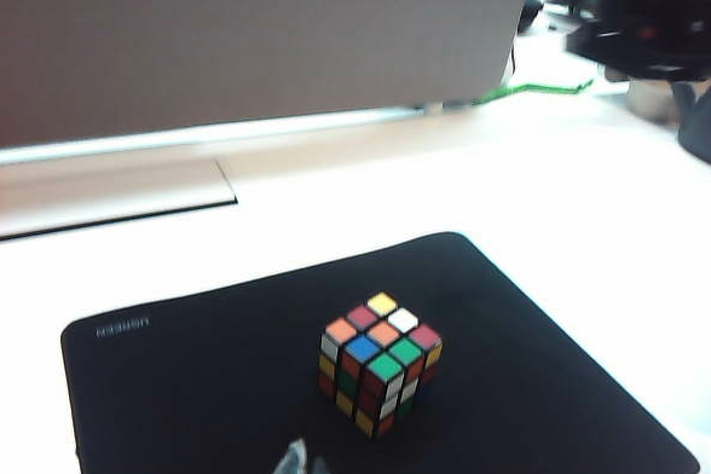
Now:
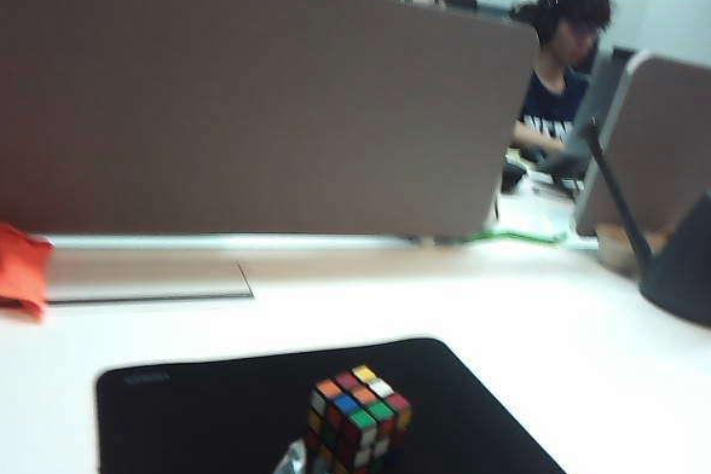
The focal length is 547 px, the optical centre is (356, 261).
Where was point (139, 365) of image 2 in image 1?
[112, 310]
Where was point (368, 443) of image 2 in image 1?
[393, 392]
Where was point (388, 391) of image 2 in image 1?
[413, 322]
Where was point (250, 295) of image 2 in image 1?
[233, 200]
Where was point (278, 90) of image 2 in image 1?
out of view
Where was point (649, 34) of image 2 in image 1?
out of view
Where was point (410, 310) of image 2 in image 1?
[423, 199]
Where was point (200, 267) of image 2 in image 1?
[171, 172]
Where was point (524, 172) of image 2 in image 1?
[540, 7]
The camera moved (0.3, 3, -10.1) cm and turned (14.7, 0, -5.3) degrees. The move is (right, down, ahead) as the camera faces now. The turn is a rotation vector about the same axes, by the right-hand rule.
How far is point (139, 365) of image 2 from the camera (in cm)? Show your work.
Same point in image 1: (112, 310)
Lens distortion: small
Corrected for the turn = (112, 310) rotated by (-14.7, 0, 5.3) degrees = (89, 433)
Disparity in y = 433 - 365 = 68 px
Pixels from centre = 433 - 261 = 172 px
Depth = (focal length · move down - pixels from centre · move ahead) / disparity = (547 · 3 - 172 · (-10.1)) / 68 = (1641 - (-1737.2)) / 68 = 3378.2 / 68 = 49.7 cm
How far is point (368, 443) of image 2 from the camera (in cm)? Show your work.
Same point in image 1: (393, 392)
Lens distortion: small
Corrected for the turn = (393, 392) rotated by (-14.7, 0, 5.3) degrees = (376, 557)
Disparity in y = 557 - 443 = 114 px
Pixels from centre = 557 - 261 = 296 px
Depth = (focal length · move down - pixels from centre · move ahead) / disparity = (547 · 3 - 296 · (-10.1)) / 114 = (1641 - (-2989.6)) / 114 = 4630.6 / 114 = 40.6 cm
